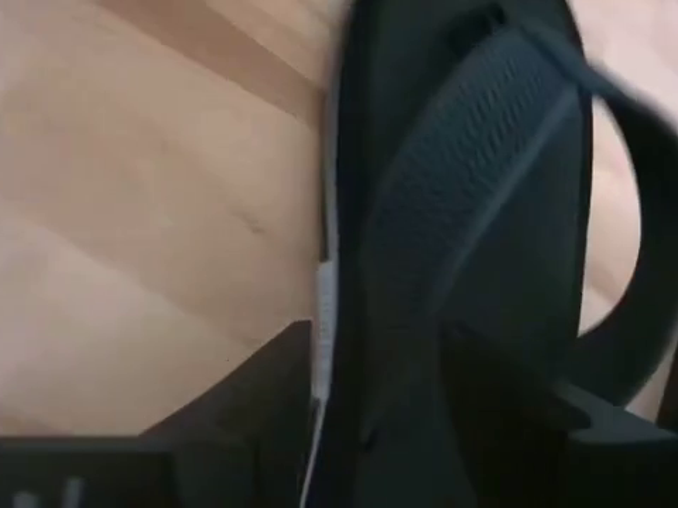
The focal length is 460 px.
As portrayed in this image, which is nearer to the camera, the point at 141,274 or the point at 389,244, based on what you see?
the point at 389,244

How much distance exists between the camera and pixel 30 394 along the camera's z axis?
12.8 cm

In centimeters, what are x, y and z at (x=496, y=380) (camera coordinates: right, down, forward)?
(2.6, 2.1, 7.6)

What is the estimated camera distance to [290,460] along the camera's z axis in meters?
0.077

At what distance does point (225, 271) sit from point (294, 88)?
73 mm

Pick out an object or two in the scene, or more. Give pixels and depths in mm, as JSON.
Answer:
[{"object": "sole", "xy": [533, 254], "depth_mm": 146}]

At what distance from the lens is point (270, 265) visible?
159 mm

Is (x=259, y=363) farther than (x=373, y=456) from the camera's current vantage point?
No

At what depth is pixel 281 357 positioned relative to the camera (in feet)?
0.269

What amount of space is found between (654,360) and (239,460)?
0.145 metres

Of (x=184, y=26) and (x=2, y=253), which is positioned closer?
(x=2, y=253)

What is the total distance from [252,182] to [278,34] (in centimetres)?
5.8

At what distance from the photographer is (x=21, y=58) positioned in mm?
141

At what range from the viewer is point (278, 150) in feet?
0.544

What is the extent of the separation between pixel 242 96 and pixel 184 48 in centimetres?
2.5

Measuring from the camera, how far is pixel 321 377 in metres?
0.133

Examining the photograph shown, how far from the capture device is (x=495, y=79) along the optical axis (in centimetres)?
12.1

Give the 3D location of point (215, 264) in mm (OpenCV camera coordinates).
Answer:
(-41, 4, 152)
